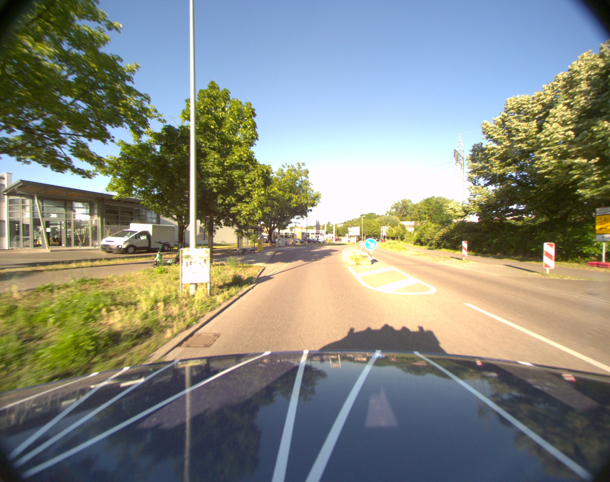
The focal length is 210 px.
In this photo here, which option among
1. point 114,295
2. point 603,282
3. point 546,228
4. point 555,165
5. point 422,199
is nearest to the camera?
point 114,295

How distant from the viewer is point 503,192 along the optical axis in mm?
15125

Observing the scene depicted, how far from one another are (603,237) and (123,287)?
20260 millimetres

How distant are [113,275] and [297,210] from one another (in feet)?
94.8

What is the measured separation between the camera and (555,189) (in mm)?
13145

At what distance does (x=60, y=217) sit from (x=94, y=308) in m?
21.5

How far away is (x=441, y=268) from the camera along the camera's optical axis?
38.0 feet

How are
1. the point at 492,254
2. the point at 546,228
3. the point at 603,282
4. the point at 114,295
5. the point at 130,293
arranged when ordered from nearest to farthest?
the point at 114,295 < the point at 130,293 < the point at 603,282 < the point at 546,228 < the point at 492,254

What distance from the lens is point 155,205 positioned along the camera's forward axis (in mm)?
14654

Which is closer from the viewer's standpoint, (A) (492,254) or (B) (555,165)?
(B) (555,165)

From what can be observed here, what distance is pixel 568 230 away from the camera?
12009 millimetres

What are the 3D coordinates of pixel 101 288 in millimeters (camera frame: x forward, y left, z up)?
(6365, 6090, -1352)

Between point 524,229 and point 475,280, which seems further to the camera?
point 524,229

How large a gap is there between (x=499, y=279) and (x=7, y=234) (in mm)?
32741

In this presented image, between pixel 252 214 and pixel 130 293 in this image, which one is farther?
pixel 252 214

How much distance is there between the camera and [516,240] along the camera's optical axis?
51.1 feet

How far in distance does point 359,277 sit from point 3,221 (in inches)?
1082

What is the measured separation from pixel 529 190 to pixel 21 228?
39.1m

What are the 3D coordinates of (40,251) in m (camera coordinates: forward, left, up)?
(15.43, 19.12, -0.54)

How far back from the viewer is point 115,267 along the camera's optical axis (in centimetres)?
1002

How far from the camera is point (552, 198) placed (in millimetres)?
15064

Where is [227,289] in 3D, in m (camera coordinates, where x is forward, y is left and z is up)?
(6.73, 2.46, -1.46)

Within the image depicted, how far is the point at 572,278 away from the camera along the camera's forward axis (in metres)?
8.16
